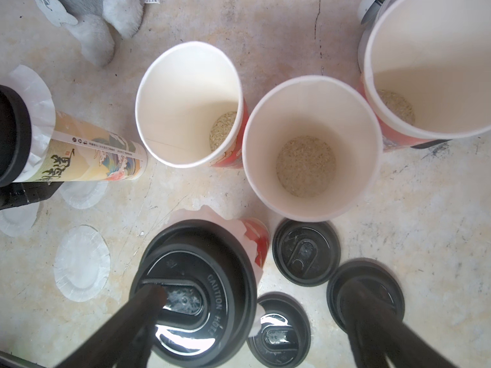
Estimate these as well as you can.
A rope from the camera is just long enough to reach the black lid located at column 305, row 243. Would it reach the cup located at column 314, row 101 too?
yes
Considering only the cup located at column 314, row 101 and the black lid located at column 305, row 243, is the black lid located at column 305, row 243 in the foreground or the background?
the background
